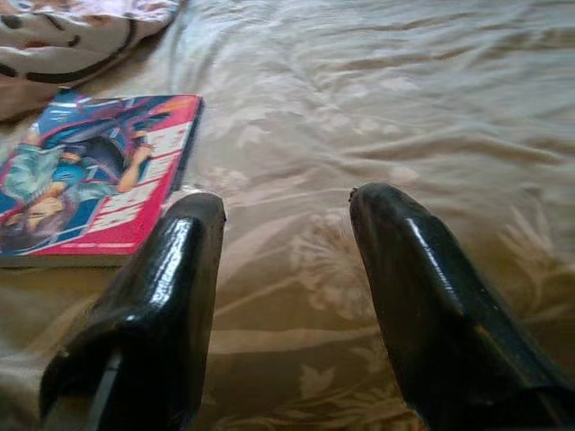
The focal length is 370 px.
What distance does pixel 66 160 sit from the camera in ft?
0.981

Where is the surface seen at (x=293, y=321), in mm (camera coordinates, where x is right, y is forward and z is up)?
(5, 231, -70)

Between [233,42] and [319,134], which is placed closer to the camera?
[319,134]

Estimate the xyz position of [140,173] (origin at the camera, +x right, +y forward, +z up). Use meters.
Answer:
(-0.116, 0.286, 0.031)

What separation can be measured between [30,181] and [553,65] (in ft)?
1.651

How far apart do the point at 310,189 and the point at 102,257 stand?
151 millimetres

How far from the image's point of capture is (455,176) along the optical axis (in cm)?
27.1

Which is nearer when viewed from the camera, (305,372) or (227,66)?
(305,372)

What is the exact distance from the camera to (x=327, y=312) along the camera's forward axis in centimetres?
23.1

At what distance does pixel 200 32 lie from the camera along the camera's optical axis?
1.645 feet

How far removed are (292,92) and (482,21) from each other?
288 mm

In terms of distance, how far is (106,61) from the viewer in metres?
0.419

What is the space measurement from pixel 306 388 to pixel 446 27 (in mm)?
459

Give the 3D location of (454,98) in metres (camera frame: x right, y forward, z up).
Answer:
(0.161, 0.342, 0.110)

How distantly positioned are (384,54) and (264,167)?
23.7 cm

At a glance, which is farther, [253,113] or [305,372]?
[253,113]

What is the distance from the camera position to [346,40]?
455 mm

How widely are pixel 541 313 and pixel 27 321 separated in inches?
13.32

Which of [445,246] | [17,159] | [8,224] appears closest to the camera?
[445,246]

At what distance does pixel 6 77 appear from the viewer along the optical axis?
35.7 centimetres

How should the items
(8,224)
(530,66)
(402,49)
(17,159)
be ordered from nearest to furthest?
(8,224), (17,159), (530,66), (402,49)

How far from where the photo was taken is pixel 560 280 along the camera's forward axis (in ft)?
0.774

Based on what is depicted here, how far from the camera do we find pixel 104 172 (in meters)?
0.288
